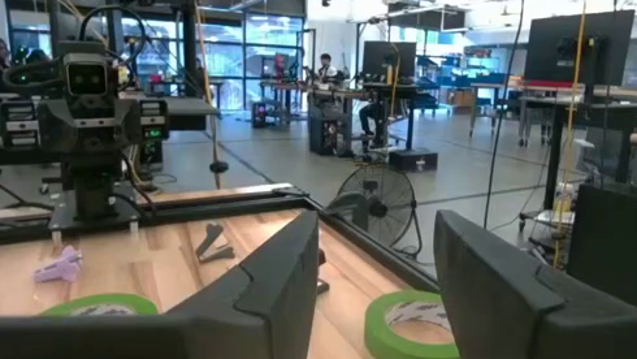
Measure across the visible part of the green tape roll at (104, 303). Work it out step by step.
True size ≈ 10.3 cm
Opposite edges: (55, 305), (153, 303)
Size in pixels = √((153 − 55)² + (305 − 303)²) = 98 px
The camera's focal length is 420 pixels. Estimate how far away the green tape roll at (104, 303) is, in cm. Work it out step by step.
Depth = focal length × true size / size in pixels = 420 × 10.3 / 98 = 44.1 cm
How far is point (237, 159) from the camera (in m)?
4.829
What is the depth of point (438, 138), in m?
6.105
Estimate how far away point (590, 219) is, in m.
2.277
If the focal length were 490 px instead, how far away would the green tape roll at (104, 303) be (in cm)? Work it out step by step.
Depth = focal length × true size / size in pixels = 490 × 10.3 / 98 = 51.5 cm
